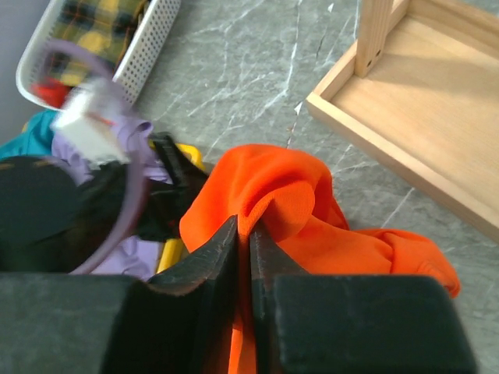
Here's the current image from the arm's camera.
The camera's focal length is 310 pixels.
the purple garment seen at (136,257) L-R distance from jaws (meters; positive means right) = -0.190
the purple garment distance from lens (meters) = 0.496
